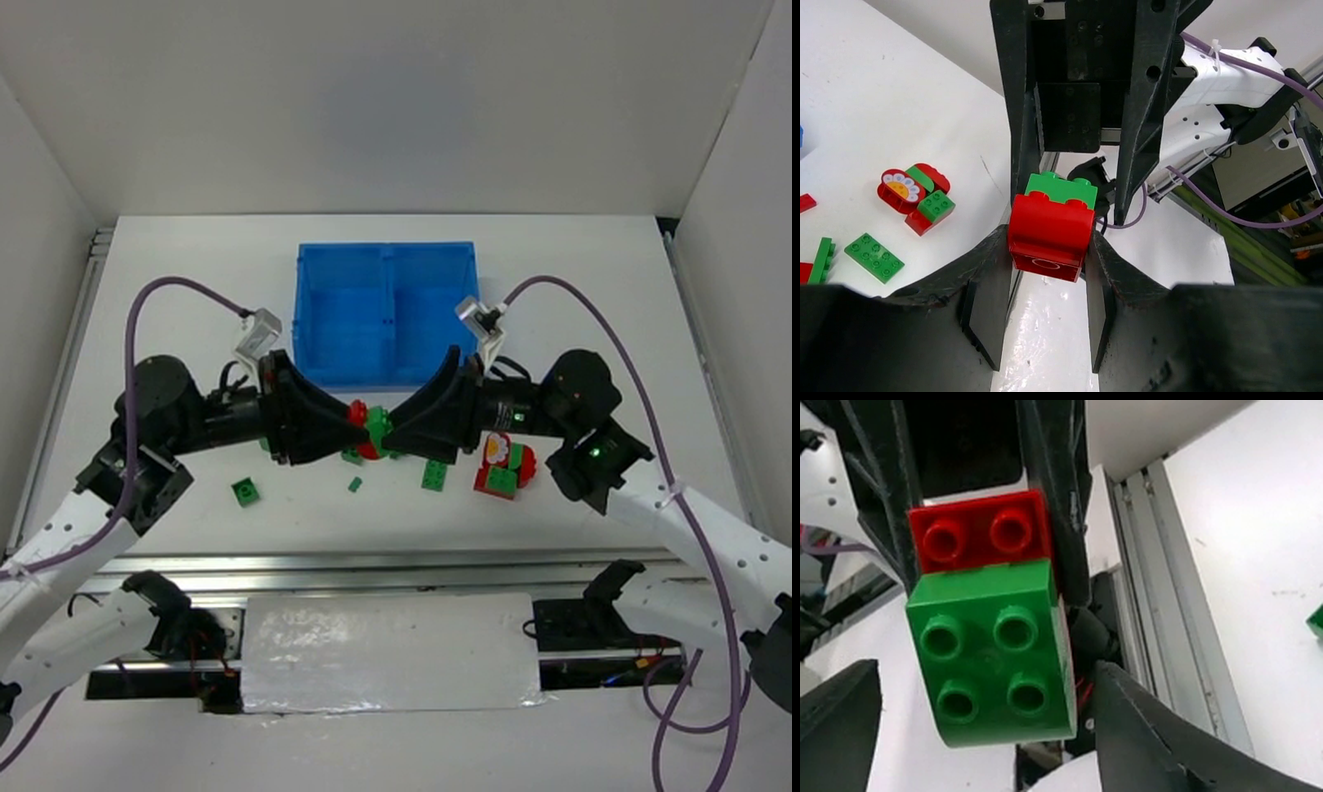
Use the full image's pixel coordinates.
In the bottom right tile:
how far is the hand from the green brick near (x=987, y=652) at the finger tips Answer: 1.4 cm
